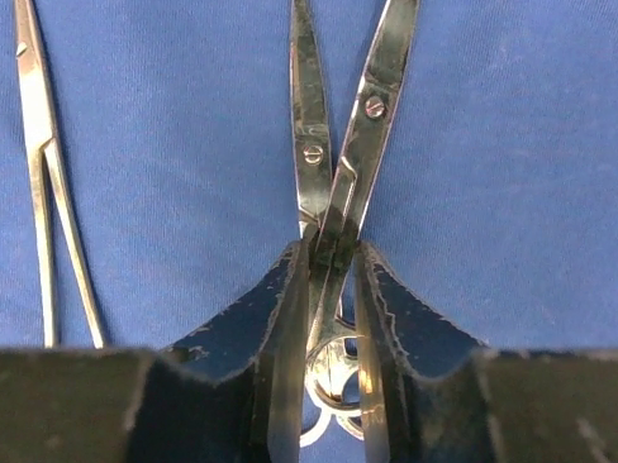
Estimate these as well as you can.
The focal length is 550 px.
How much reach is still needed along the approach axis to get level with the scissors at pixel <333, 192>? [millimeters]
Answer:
11 mm.
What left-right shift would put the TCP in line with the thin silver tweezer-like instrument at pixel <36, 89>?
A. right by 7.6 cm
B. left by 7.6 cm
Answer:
B. left by 7.6 cm
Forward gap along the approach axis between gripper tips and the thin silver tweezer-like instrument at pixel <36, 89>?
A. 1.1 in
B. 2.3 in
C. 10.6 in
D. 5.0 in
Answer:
A. 1.1 in
